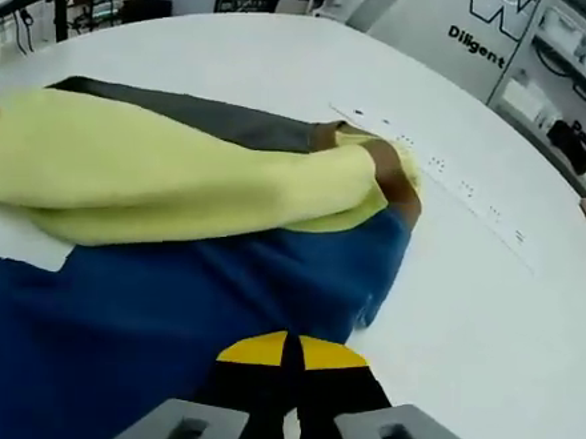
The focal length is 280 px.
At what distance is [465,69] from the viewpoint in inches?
68.25

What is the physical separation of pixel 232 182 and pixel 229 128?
0.294 ft

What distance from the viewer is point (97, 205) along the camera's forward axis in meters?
0.115

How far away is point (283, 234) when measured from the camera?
144mm

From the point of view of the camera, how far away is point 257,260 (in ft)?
0.424

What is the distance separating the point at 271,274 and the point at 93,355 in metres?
0.088

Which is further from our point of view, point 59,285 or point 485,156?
point 485,156

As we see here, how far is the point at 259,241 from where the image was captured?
138mm

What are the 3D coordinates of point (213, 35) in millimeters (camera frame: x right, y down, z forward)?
(-131, -306, 381)

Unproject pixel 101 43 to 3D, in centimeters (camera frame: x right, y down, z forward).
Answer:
(-30.0, -27.5, 29.9)

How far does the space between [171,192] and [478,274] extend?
218 millimetres

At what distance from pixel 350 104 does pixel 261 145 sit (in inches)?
6.47

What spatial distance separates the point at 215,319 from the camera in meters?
0.111

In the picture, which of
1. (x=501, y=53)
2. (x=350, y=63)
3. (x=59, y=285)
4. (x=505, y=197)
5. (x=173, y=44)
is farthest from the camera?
(x=501, y=53)

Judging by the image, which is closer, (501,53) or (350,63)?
(350,63)

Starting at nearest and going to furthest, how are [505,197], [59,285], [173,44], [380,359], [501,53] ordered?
[59,285] → [380,359] → [505,197] → [173,44] → [501,53]

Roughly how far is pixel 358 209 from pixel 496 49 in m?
2.430

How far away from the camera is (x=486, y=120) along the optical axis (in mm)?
500

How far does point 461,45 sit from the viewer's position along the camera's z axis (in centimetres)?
164.6

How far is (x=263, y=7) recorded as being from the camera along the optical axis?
1686mm

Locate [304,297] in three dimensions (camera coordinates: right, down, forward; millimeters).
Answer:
(5, 34, 120)

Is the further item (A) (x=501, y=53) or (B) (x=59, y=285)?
(A) (x=501, y=53)

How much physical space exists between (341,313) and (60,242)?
14.9 centimetres
